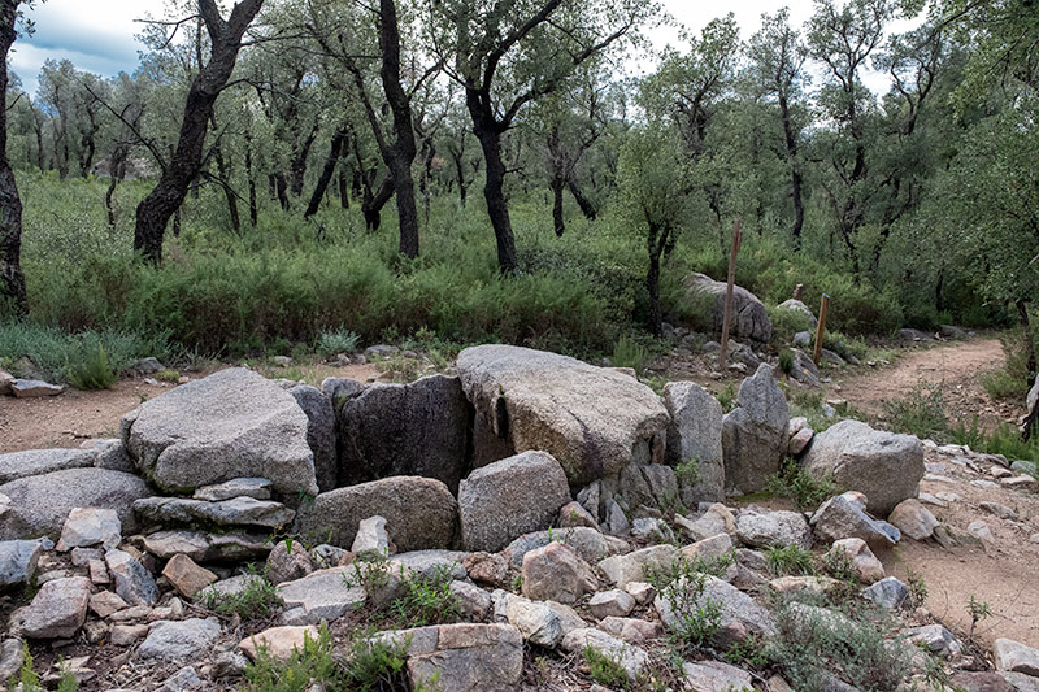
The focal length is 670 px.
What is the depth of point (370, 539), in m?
3.717
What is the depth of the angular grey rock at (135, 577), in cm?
322.9
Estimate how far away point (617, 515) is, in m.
4.406
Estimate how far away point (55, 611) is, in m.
2.830
